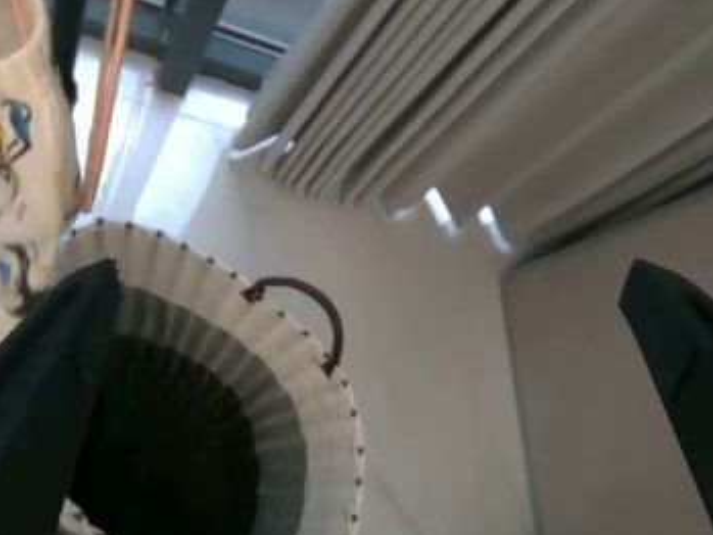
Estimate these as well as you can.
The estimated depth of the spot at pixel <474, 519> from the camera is 54.4 in.
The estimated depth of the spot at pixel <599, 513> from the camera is 52.6 in.
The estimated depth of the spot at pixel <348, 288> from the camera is 56.2 in.
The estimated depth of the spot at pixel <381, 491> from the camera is 51.0 in.
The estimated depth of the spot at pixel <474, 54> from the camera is 43.7 in.
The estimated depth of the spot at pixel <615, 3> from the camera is 40.0 in.
